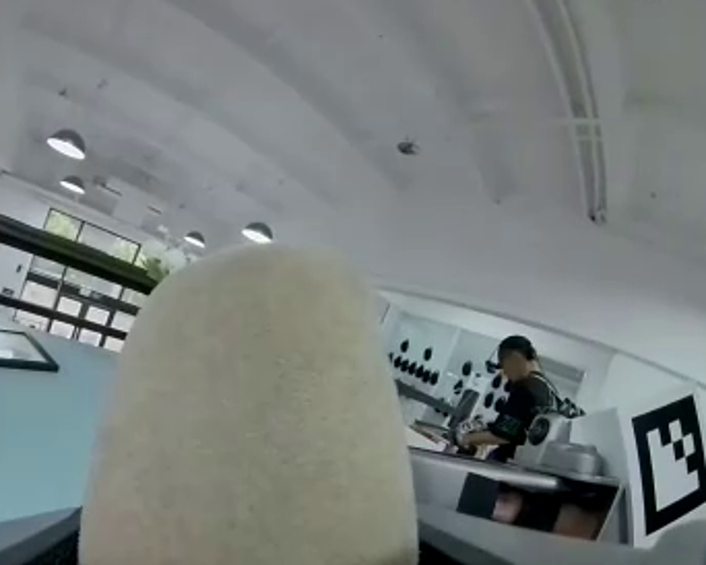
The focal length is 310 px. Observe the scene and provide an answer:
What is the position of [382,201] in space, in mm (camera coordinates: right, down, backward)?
(478, -1241, -5035)

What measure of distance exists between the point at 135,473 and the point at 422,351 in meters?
5.789

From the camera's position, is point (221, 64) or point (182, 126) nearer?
point (221, 64)

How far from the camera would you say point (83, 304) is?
4.647m

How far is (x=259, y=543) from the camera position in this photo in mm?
55

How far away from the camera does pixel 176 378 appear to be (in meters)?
0.071

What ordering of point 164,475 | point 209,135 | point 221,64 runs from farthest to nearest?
point 209,135
point 221,64
point 164,475

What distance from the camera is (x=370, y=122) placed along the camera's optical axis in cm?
368.1

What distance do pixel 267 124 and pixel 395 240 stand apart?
2347mm

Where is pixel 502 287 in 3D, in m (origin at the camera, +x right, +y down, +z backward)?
(1.684, 0.016, -3.662)

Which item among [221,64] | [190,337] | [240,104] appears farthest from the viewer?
[240,104]

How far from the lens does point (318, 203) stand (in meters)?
5.607

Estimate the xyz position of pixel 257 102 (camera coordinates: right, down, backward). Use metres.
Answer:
(-1.042, -2.327, -3.705)

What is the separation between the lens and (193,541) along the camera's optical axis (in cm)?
5.0

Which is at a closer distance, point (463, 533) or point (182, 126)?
point (463, 533)

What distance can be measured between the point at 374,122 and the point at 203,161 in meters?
3.007

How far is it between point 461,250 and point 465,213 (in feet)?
1.622

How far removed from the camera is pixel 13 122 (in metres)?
2.794

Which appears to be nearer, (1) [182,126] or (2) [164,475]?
(2) [164,475]

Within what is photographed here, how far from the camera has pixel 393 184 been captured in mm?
4615

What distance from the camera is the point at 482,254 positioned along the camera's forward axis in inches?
154.68

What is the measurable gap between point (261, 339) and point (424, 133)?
3.973 m

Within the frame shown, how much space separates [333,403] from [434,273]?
14.022ft
